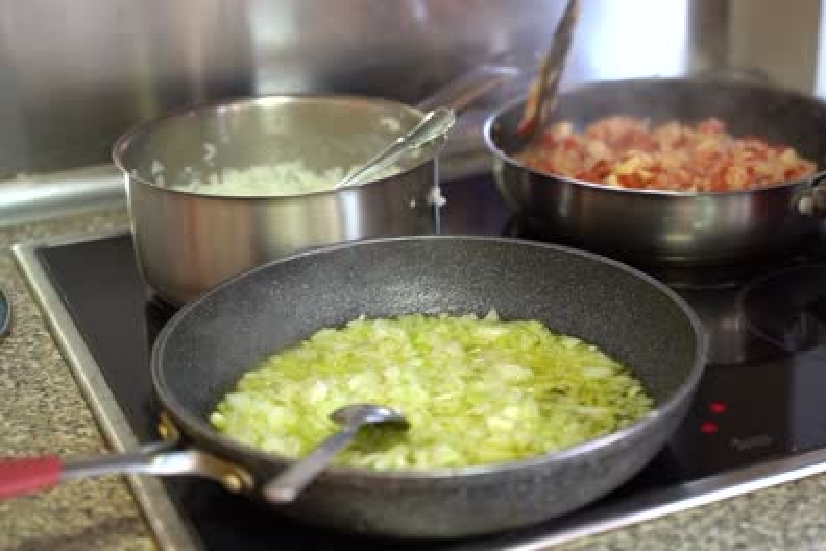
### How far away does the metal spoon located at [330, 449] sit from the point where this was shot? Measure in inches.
34.9 inches

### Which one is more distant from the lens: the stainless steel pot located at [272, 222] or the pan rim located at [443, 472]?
the stainless steel pot

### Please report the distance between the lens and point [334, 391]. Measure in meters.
1.016 meters

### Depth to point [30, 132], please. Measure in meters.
1.329 meters

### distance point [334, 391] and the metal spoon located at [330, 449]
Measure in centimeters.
13.2 centimeters

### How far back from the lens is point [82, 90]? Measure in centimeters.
133.2 centimeters

